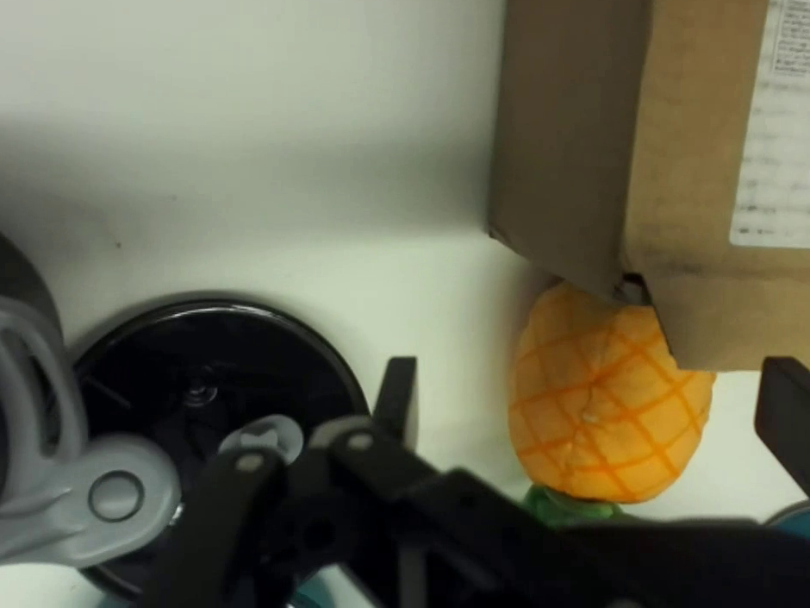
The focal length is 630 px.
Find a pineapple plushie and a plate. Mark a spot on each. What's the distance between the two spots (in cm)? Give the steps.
Pineapple plushie: pixel (607, 409), depth: about 22.5 cm
Plate: pixel (271, 366), depth: about 24.2 cm
Difference in the image plane: about 12.5 cm
Depth difference = 24.2 - 22.5 = 1.7 cm
Distance = sqrt(difference in the image plane^2 + depth difference^2) = sqrt(12.5^2 + 1.7^2) = 12.6 cm
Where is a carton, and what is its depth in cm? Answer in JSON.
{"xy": [700, 195], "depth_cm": 16.7}
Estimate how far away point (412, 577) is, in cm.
9.8
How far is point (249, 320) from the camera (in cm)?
23.8
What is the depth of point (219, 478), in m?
0.104
